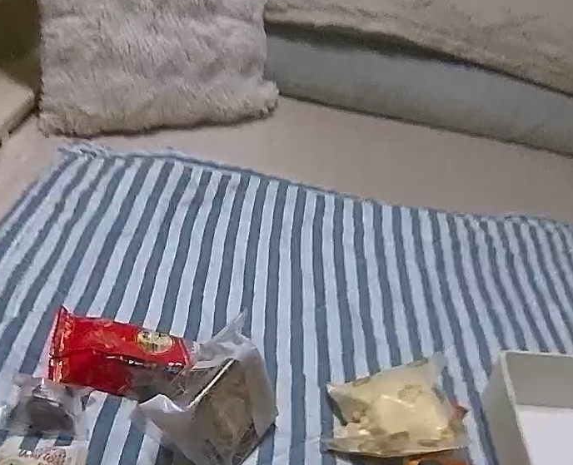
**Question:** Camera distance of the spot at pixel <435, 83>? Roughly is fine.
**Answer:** 0.99 m

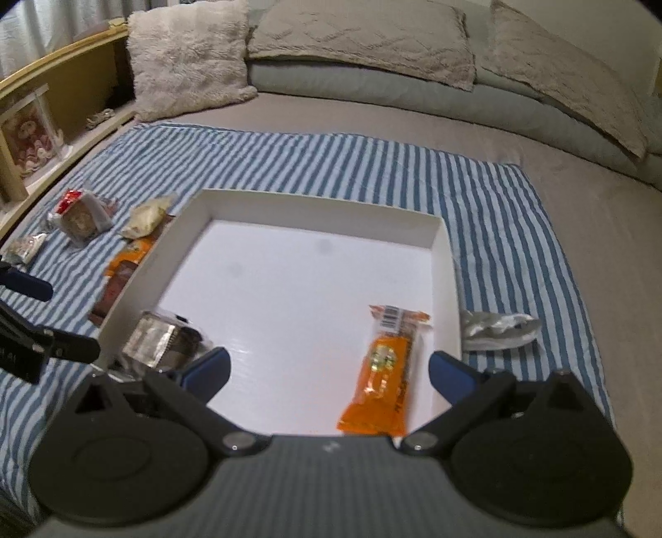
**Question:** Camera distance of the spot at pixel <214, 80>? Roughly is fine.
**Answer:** 0.68 m

